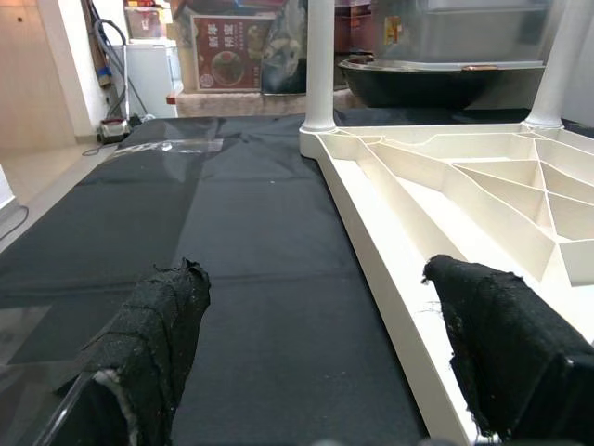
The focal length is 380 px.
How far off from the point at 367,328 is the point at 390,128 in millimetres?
345

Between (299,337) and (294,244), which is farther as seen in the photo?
(294,244)

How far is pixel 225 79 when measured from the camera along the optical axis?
104.3 centimetres

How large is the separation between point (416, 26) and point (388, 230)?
58.7cm

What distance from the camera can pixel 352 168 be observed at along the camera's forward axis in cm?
47.2

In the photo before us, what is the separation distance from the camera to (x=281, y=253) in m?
0.307

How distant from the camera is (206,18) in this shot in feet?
3.194

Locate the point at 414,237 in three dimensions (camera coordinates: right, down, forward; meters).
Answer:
(0.088, 0.012, 0.293)

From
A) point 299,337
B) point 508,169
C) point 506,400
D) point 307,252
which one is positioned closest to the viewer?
point 506,400

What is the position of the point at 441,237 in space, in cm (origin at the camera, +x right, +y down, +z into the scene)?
(9.5, 1.1, 25.5)

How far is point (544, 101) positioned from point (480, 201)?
1.047 ft

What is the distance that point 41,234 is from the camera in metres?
0.330

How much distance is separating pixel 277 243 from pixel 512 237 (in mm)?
177

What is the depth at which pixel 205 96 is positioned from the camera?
102.6 centimetres

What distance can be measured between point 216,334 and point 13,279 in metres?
0.167

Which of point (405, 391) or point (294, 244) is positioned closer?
point (405, 391)

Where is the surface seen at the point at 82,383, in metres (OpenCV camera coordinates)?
(-0.033, 0.024, 0.056)

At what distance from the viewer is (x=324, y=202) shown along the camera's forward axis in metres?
0.394

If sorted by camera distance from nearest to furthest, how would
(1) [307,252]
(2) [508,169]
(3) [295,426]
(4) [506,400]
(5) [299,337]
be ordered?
(4) [506,400] → (3) [295,426] → (5) [299,337] → (1) [307,252] → (2) [508,169]

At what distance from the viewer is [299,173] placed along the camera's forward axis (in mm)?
467

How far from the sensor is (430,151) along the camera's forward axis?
49.0cm

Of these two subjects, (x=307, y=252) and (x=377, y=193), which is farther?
(x=377, y=193)

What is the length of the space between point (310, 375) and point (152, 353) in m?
0.145
